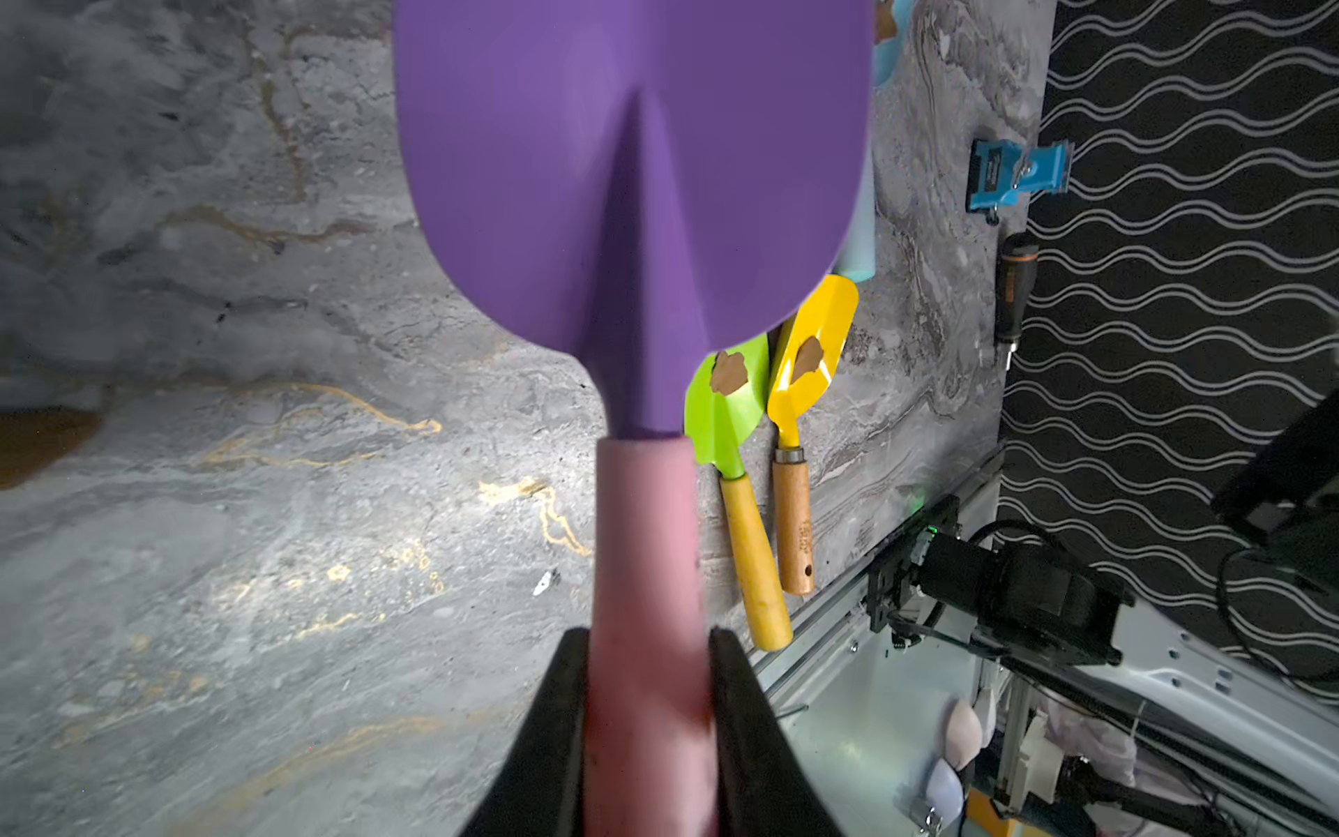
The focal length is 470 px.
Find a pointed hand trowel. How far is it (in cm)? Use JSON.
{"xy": [727, 390], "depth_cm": 26.8}
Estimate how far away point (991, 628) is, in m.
0.427
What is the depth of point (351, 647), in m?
0.163
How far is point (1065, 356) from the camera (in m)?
0.617
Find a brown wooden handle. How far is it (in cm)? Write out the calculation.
Pixel: (788, 472)
Opposite edges: (790, 462), (797, 594)
Span in the image = √((797 − 790)² + (594 − 462)²) = 132 px
True span ≈ 8.1 cm
Distance from the camera = focal length × true span / span in the image = 470 × 8.1 / 132 = 28.8 cm
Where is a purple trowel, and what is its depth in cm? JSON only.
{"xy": [634, 144], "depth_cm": 7.0}
